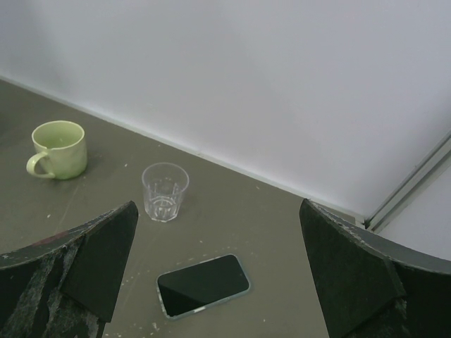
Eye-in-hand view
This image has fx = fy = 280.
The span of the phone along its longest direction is 6 inches.
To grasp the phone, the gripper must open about 3 inches.
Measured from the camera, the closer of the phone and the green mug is the phone.
